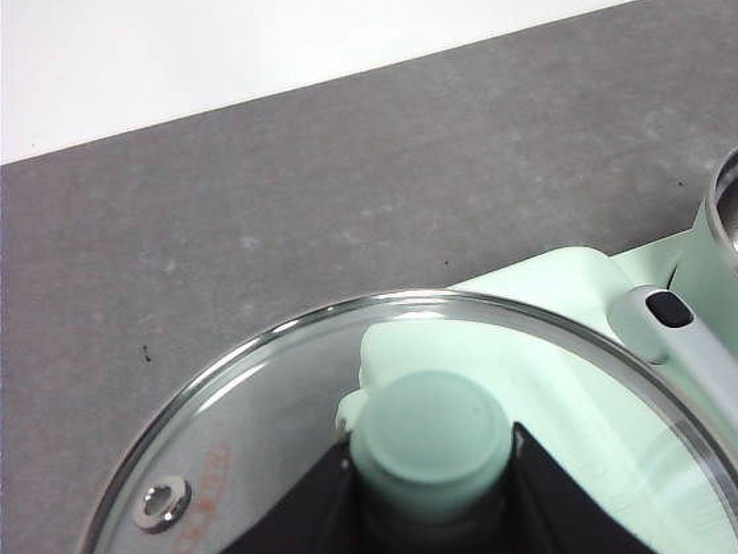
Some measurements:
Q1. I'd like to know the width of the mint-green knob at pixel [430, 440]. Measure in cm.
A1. The mint-green knob at pixel [430, 440]: about 2.5 cm.

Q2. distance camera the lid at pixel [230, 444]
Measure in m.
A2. The lid at pixel [230, 444] sits about 0.154 m away.

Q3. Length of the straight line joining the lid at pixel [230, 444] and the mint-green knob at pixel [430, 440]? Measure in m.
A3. It comes to 0.076 m.

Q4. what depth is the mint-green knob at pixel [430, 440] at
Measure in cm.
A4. Close to 9.9 cm.

